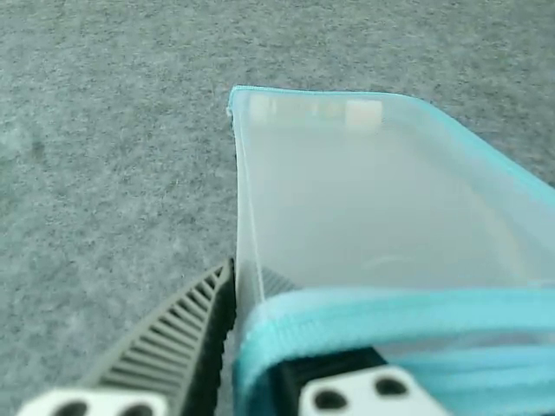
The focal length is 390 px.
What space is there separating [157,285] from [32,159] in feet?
0.41

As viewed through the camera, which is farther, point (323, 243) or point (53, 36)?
point (53, 36)

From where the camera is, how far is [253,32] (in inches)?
13.08

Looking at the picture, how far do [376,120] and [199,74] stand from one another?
0.14 meters

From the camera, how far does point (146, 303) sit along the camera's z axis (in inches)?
7.62

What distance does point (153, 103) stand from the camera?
273mm

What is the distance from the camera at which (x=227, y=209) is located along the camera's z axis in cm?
22.5

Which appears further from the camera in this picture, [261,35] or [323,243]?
[261,35]

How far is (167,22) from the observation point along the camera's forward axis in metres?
0.33

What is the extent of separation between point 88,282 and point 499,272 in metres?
0.20

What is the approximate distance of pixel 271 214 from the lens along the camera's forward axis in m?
0.21

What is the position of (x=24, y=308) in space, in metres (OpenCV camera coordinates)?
(-0.125, 0.049, 0.195)

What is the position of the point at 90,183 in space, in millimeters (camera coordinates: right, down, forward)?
(-111, -17, 234)

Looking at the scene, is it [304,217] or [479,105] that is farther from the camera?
[479,105]

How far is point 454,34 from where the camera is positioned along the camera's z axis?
336 millimetres

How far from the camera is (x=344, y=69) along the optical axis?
1.007ft

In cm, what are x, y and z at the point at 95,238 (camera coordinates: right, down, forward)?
(-9.9, 1.5, 21.4)

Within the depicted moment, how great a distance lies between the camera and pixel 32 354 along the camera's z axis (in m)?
0.18

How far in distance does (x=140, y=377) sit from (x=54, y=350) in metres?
0.14

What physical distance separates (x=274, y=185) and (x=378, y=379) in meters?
0.16

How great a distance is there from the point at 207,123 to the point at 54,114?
10.4 cm
